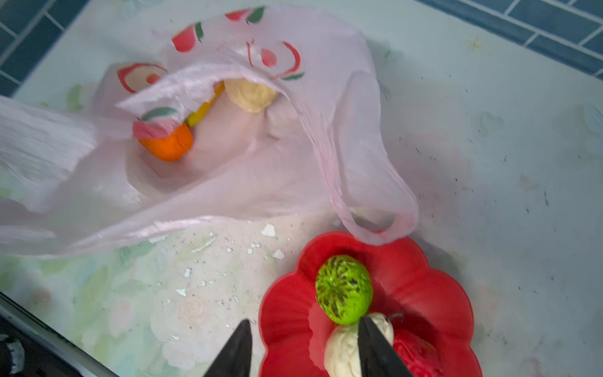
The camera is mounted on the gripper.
From the lens, the point at (477, 48) is about 15.9 in away.
Measured from the camera, the point at (307, 311) is 11.8 in away.
The point at (522, 137) appears at a camera distance of 14.3 in.
The point at (522, 137) lies at a distance from the point at (472, 189) of about 4.8 in.
